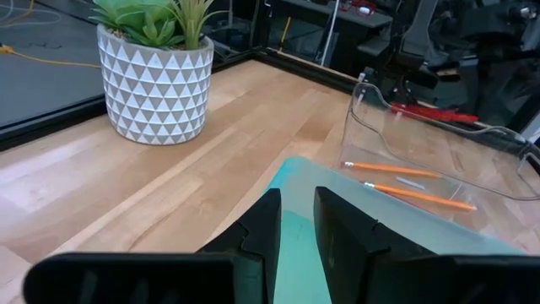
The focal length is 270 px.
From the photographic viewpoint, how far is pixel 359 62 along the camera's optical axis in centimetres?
96.3

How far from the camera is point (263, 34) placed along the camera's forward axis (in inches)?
46.21

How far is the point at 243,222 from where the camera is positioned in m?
0.075

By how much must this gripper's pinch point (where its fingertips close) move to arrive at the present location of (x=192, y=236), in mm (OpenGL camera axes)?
(-84, -57, -144)

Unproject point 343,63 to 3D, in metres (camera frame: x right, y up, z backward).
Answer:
(0.261, 0.333, -0.998)

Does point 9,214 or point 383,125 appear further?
point 383,125

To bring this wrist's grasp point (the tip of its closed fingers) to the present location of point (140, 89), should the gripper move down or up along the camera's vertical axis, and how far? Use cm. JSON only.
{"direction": "up", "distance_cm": 9.1}

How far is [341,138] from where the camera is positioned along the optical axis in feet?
1.593

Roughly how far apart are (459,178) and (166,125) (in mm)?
475

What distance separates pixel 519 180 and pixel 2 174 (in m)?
0.713

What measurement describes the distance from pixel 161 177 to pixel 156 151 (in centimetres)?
5.0

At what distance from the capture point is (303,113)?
1.745 ft

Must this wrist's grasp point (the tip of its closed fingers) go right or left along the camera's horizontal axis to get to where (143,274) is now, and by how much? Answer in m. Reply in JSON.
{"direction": "left", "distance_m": 0.027}

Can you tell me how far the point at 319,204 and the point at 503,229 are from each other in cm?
42.3

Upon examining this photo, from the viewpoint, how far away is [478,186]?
456 millimetres

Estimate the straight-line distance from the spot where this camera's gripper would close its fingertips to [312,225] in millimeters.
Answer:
205

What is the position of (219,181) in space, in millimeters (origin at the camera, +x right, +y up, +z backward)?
(-62, -32, -324)

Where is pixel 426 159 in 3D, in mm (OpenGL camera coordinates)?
(282, -8, -497)

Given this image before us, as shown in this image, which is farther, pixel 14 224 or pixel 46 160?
pixel 46 160

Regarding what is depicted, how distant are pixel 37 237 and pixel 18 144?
140 mm

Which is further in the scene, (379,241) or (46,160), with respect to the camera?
(46,160)

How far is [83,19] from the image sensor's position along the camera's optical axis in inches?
125.07

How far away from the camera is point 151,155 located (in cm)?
33.2

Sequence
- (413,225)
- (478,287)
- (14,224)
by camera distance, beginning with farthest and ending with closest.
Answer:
(413,225) → (14,224) → (478,287)

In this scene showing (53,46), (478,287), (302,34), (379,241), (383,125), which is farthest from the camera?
(53,46)

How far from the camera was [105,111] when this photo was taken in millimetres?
378

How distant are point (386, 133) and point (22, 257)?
55.5 centimetres
